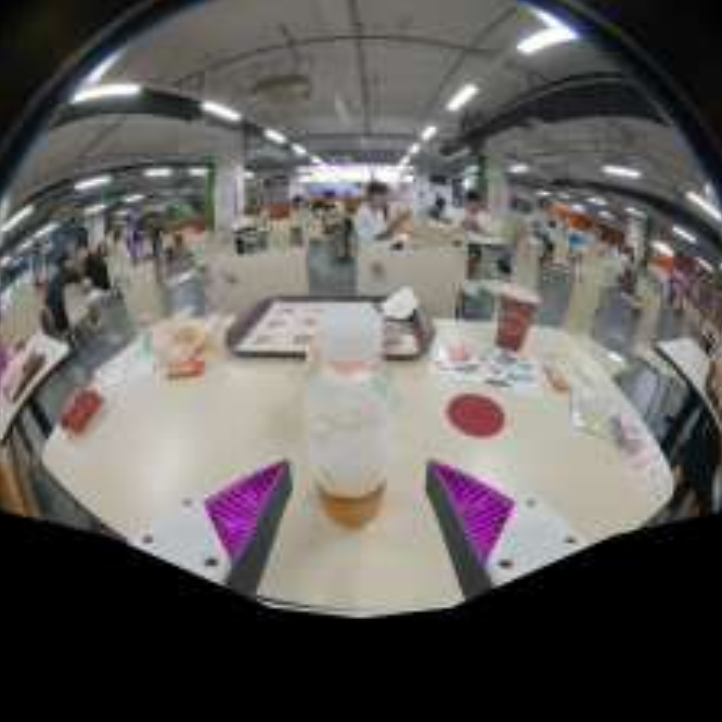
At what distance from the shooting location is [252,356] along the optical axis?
51.8 centimetres

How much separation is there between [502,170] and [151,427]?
7491 millimetres

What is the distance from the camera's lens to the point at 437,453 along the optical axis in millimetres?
329

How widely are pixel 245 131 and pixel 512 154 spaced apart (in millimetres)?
6369

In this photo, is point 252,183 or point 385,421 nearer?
point 385,421

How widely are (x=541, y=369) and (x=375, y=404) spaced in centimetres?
47.3

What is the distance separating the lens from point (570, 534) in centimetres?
6.1

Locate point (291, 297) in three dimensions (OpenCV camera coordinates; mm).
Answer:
(-192, -174, 752)

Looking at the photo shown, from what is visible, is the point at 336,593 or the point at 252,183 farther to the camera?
the point at 252,183

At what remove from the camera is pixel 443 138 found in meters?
5.43

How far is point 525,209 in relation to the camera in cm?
564.4

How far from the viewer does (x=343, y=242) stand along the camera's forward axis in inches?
182.75

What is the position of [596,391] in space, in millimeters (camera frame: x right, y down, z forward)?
(470, 62, 414)

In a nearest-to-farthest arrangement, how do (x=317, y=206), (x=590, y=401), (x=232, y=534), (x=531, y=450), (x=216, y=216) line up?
1. (x=232, y=534)
2. (x=531, y=450)
3. (x=590, y=401)
4. (x=317, y=206)
5. (x=216, y=216)

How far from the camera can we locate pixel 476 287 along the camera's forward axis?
1926mm

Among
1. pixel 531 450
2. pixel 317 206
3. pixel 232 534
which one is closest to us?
pixel 232 534

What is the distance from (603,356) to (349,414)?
1671mm

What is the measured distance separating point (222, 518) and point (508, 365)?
1.748 feet

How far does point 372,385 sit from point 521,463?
265mm

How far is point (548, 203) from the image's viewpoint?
5.35 meters

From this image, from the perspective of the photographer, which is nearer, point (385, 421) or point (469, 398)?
point (385, 421)

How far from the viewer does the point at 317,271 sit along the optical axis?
4037mm

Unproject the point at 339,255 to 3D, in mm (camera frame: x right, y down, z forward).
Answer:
(-368, -1836, 4704)
